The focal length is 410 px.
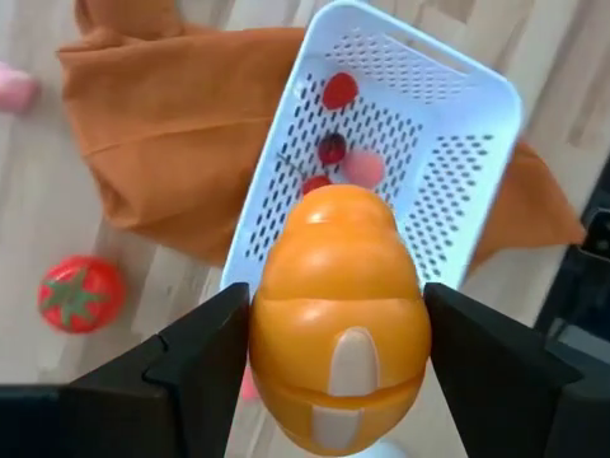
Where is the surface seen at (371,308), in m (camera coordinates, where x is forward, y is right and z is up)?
(0.086, 0.014, -0.017)

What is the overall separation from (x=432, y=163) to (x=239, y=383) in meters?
0.283

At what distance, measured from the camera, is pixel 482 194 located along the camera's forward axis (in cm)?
27.3

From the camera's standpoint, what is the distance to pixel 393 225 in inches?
4.04

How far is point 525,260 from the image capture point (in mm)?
387

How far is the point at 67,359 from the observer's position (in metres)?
0.323

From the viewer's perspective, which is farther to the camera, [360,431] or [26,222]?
[26,222]

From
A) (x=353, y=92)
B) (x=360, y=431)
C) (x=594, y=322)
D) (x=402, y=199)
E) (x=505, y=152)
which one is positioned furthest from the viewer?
(x=594, y=322)

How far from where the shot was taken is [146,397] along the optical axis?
0.168 ft

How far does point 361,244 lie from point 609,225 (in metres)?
0.375

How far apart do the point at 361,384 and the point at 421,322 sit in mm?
19

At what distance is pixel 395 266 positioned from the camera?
0.296ft

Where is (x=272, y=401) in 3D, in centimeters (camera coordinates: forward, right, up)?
(9.2, -0.7, -3.9)

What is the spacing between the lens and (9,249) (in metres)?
0.299

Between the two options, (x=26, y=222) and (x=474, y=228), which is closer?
(x=474, y=228)

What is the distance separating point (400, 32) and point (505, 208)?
178mm

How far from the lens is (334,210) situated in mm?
99

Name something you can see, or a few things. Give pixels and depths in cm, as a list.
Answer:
- white perforated tupperware (386, 140): 33.3 cm
- orange toy fruit (339, 317): 8.4 cm
- red tomato (81, 293): 27.0 cm
